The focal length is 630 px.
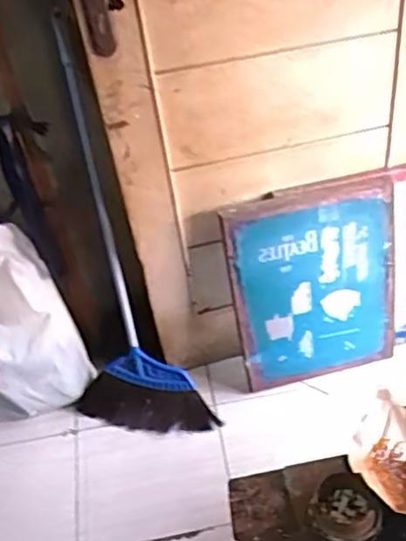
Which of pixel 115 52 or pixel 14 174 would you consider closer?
pixel 115 52

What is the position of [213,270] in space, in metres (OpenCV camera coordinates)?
(0.036, 0.008, 1.864)

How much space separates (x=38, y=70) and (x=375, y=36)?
848 mm

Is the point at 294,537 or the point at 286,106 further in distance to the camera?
the point at 286,106

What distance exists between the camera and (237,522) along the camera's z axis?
33.48 inches

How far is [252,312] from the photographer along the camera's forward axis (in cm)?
185.8

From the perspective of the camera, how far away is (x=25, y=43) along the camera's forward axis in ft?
5.811

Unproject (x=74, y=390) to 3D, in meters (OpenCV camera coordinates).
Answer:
(-0.399, 0.385, 2.003)

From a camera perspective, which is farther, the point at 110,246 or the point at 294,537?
the point at 110,246

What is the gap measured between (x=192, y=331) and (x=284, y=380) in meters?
0.331

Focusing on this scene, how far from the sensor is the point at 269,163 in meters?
1.691

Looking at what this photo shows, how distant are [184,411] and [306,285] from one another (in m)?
0.542

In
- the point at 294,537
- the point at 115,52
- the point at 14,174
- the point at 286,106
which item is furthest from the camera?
the point at 14,174

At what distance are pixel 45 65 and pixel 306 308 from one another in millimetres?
924

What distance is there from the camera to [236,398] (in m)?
1.988

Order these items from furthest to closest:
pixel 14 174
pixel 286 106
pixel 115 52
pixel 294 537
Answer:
1. pixel 14 174
2. pixel 286 106
3. pixel 115 52
4. pixel 294 537

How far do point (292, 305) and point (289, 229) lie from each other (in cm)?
23.9

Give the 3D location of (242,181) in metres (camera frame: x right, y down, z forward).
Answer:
(0.109, -0.221, 1.712)

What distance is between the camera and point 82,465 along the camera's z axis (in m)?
1.836

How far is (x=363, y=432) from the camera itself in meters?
0.849

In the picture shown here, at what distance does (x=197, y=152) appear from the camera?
1.677m

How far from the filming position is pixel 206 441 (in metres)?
1.825

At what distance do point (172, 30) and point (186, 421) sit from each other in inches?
41.32
